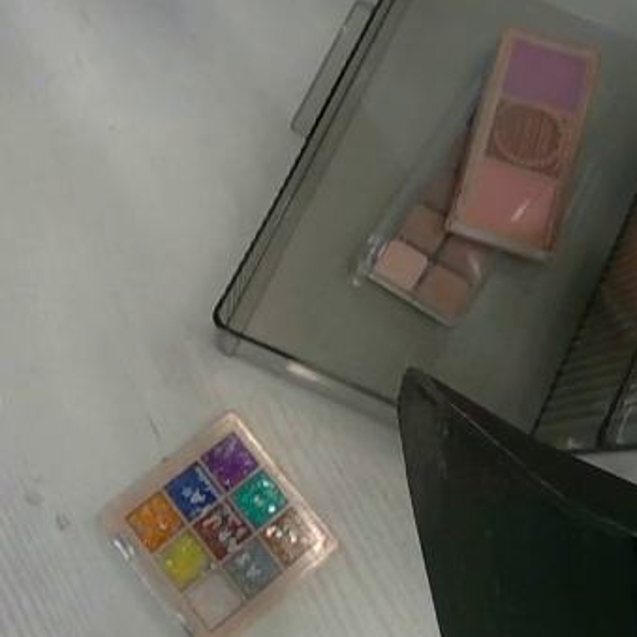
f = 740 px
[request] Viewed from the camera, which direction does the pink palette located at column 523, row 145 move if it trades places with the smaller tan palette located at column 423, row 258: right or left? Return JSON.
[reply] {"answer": "left"}
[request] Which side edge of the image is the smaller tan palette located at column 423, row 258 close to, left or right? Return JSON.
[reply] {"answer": "right"}
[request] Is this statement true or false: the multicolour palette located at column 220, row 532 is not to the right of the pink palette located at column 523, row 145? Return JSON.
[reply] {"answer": "true"}
